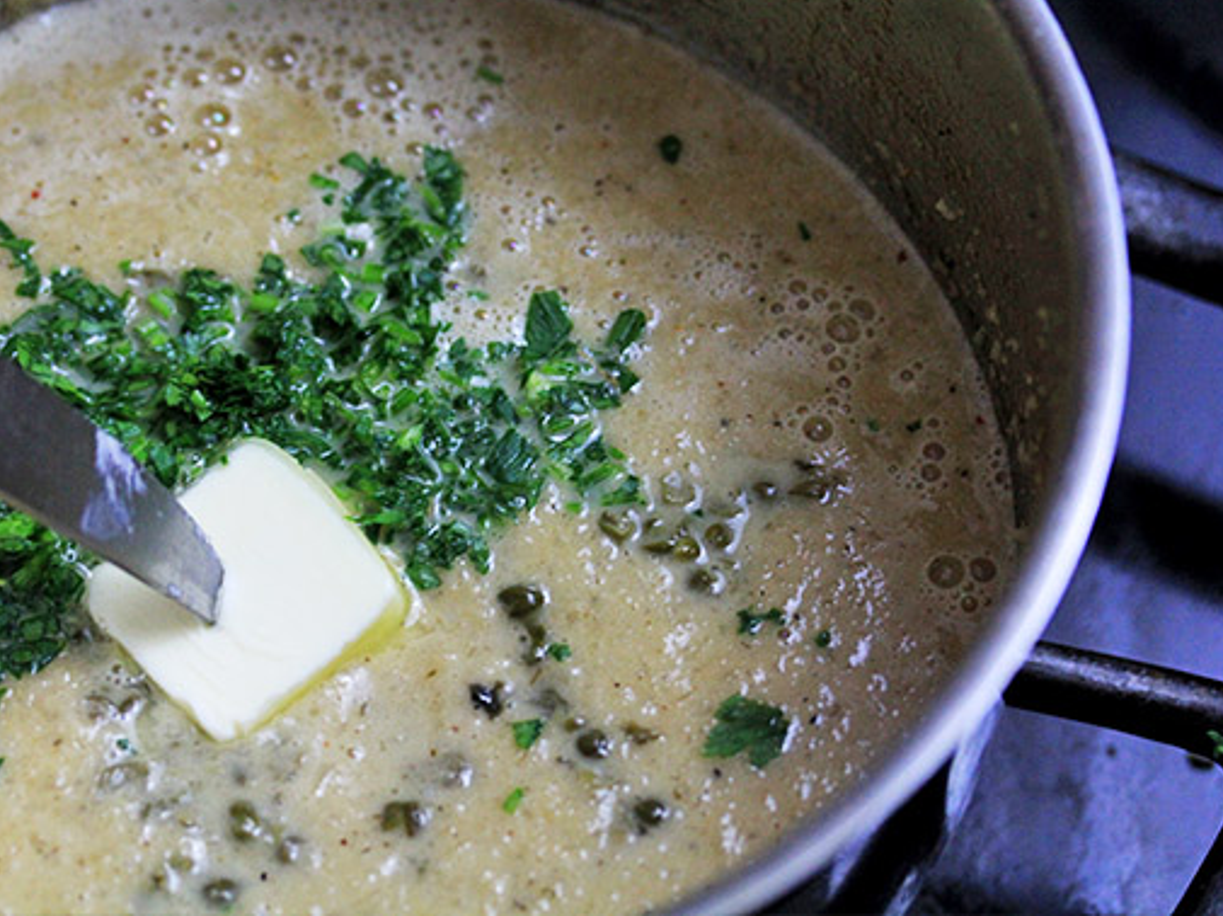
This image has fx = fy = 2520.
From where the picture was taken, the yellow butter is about 13 in away.
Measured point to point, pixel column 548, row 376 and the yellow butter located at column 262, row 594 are 2 in apart.
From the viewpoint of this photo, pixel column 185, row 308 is 14 in away.
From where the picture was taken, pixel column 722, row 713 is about 13 in away.
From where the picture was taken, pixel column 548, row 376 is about 14 in away.
